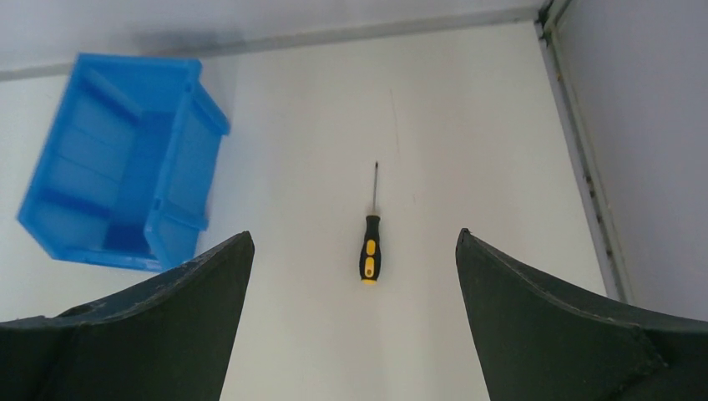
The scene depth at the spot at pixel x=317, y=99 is 51 centimetres.
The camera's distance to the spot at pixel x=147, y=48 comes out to 55 centimetres.
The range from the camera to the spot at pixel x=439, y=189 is 46 centimetres.
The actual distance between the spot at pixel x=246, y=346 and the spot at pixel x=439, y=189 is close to 31 centimetres.
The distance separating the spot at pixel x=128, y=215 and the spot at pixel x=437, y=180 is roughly 41 centimetres.
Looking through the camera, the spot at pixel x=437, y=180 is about 47 centimetres away.
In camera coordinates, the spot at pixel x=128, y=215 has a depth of 48 centimetres.
